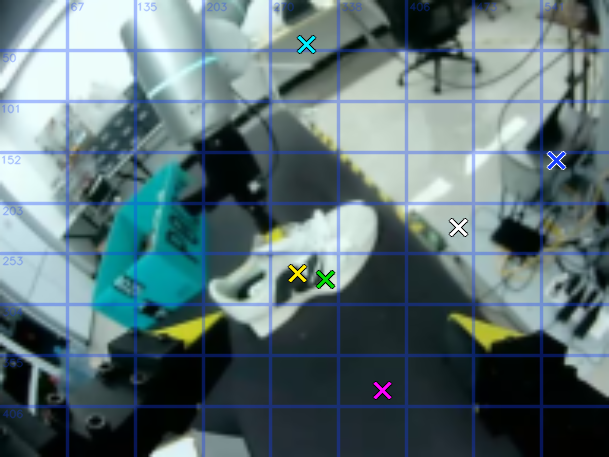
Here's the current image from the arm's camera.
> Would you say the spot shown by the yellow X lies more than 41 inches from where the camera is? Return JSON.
{"estimate": false}
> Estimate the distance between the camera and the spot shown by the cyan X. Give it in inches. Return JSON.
{"estimate_in": 118.5}
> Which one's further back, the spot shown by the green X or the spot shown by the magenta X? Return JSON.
{"estimate": "spot shown by the green X"}
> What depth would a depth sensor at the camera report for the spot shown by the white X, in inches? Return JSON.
{"estimate_in": 44.8}
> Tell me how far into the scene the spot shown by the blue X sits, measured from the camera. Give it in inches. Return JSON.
{"estimate_in": 30.4}
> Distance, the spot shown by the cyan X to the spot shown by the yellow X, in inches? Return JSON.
{"estimate_in": 130.9}
